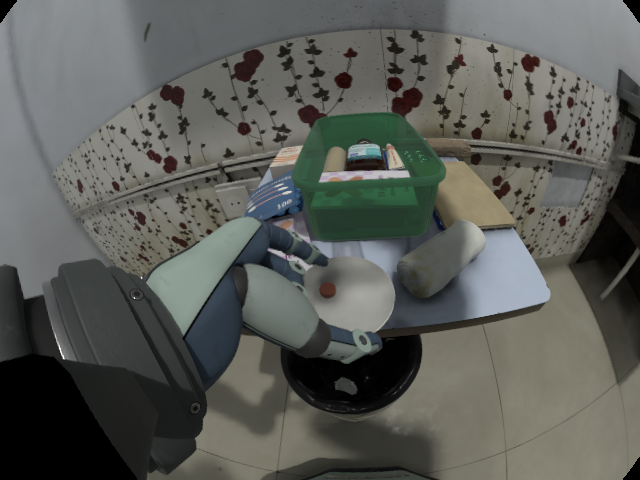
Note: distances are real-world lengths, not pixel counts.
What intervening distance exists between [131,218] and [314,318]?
84.0cm

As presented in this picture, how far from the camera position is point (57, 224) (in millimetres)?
526

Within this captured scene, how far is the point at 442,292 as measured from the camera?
0.609 ft

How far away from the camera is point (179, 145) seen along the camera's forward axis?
444 mm

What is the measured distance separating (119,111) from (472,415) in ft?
3.952

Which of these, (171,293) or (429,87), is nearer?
(171,293)

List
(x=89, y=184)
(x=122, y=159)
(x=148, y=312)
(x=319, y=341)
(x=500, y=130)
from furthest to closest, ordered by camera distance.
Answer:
(x=89, y=184), (x=122, y=159), (x=500, y=130), (x=319, y=341), (x=148, y=312)

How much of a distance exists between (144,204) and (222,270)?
28.46 inches

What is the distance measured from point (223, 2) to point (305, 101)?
0.891 ft

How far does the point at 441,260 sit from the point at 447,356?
0.548 metres

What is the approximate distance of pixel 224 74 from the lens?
0.340 meters

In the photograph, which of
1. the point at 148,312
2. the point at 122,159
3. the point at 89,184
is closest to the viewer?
the point at 148,312

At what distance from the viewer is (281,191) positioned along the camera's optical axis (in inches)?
11.91

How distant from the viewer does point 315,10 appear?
26.0 centimetres

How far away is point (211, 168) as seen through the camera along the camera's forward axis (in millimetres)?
475

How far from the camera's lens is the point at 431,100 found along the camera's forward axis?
1.149 ft

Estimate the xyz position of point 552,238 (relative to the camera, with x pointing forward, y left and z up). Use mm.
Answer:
(533, -828, 5)

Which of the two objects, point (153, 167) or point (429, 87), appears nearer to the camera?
point (429, 87)

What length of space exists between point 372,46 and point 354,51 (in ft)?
0.110

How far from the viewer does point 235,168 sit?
47.4 cm

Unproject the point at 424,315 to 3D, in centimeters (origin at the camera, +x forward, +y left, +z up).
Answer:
(17.4, -8.7, -6.3)

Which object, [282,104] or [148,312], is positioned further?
[282,104]

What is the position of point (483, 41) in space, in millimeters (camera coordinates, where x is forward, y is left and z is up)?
(241, -305, 370)
